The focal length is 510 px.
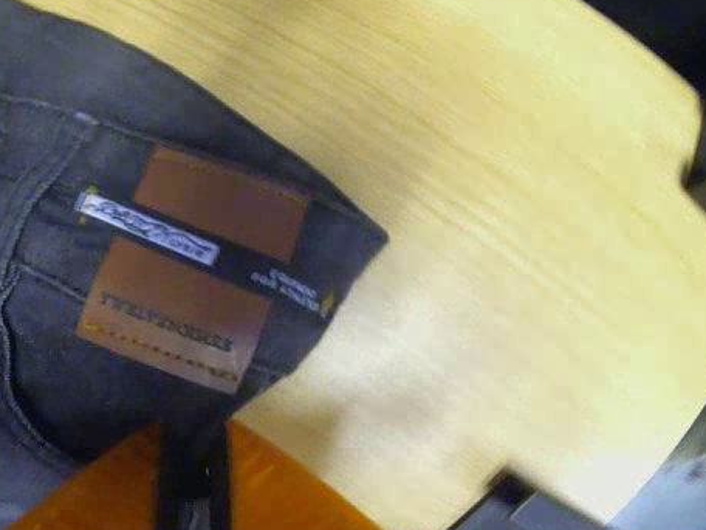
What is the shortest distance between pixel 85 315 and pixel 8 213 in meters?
0.046

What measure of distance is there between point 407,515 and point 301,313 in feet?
0.285

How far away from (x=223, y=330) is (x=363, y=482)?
72 mm

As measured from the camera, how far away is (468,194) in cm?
15.6

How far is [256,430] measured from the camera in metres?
0.141

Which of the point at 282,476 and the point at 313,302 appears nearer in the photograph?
the point at 282,476

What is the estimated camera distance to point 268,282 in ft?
0.448

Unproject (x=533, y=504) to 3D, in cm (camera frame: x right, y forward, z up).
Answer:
(7.2, 15.2, -9.5)

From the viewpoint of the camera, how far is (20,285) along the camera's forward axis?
122 mm

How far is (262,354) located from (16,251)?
8.2 cm

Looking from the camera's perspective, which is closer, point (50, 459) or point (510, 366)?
point (50, 459)

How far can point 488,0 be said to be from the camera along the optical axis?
0.549ft

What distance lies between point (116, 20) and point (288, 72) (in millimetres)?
69

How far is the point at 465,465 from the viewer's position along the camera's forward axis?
0.495 ft

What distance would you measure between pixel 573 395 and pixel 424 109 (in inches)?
4.77

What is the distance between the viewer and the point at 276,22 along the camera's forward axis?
0.153 meters

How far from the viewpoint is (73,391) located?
123 millimetres

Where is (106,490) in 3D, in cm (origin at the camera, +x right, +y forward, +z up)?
(-5.1, 9.4, -6.1)

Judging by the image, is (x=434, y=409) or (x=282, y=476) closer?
(x=282, y=476)

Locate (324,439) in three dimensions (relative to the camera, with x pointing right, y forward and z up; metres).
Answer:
(-0.005, 0.144, -0.060)

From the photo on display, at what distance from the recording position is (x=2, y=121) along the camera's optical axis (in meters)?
0.129
